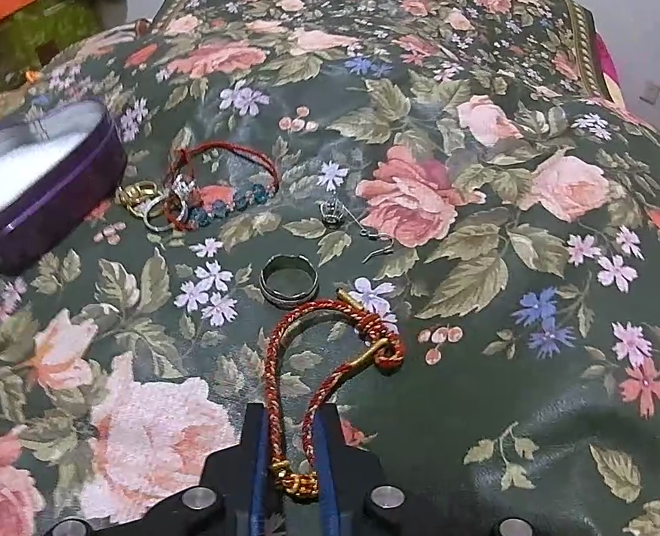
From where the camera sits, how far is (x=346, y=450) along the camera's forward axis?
3.59 inches

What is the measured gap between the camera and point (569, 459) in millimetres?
79

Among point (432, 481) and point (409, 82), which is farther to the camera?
point (409, 82)

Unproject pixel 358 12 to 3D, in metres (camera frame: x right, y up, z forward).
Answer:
(0.049, 0.361, 0.508)

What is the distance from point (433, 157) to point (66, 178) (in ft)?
0.570

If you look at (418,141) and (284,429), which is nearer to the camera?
(284,429)

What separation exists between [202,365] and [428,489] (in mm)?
84

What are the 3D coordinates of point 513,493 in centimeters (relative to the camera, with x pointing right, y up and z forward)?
(4.5, -5.0, 8.0)

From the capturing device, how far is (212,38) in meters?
0.264

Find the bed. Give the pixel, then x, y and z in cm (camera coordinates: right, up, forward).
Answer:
(534, 410), at (5.2, -3.4, 9.1)

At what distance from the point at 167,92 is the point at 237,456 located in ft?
0.712

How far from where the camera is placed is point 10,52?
1.064 meters

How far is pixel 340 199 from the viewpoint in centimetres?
18.7

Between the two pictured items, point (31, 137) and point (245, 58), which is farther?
point (245, 58)

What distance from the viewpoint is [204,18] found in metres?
0.501

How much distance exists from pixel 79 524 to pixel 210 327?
0.091 m

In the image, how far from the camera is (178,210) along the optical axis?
18.8 cm

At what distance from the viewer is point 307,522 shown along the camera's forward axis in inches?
3.72
